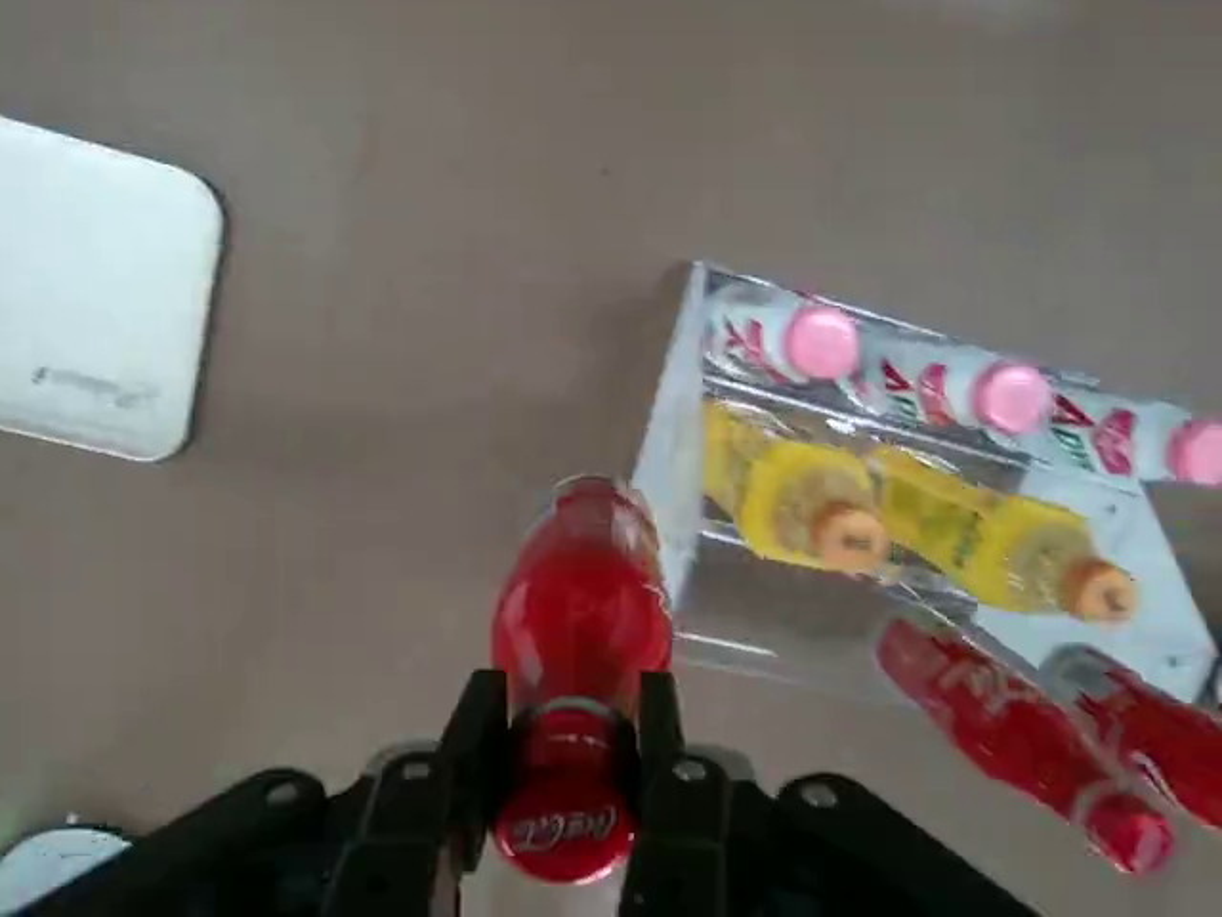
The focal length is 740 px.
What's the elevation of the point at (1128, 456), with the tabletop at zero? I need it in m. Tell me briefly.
Its height is 0.148m.
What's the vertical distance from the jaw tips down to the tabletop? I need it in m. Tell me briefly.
The tips are 0.456m up.
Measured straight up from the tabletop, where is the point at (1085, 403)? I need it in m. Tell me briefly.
Its height is 0.104m.
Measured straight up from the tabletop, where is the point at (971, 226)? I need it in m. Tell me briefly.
It's 0.000m up.
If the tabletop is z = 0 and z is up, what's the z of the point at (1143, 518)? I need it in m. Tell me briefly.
It's 0.115m up.
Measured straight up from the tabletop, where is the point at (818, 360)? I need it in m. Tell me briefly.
It's 0.192m up.
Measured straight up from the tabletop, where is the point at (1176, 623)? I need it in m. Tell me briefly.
Its height is 0.177m.
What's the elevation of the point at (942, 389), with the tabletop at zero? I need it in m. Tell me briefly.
Its height is 0.153m.
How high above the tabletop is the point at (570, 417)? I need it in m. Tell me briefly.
Its height is 0.000m.
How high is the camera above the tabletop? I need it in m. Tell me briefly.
The camera is at 0.598m.
